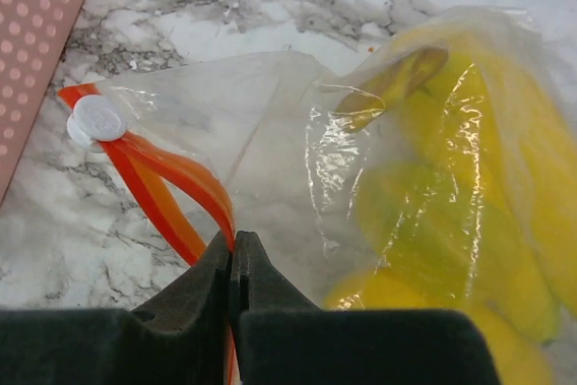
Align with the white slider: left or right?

Left

